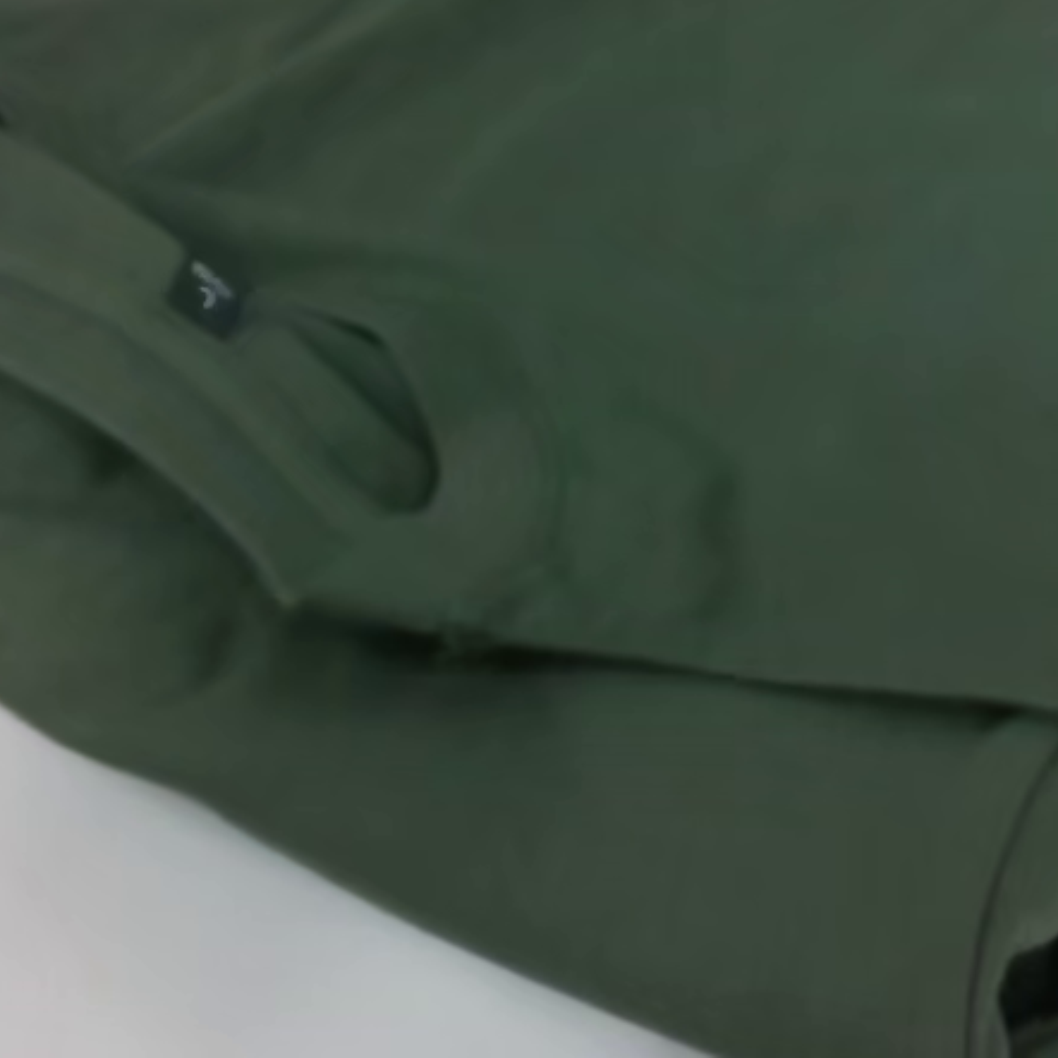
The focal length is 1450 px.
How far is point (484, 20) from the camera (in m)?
0.393
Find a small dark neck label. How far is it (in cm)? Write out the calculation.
Position in the image: (207, 298)
Edge pixels: (177, 278), (242, 319)
Size in pixels = √((242 − 177)² + (319 − 278)²) = 77 px
Physical size ≈ 1.7 cm
Distance from the camera = focal length × physical size / size in pixels = 1450 × 1.7 / 77 = 32.0 cm
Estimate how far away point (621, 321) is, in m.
0.324
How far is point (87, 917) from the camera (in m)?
0.246
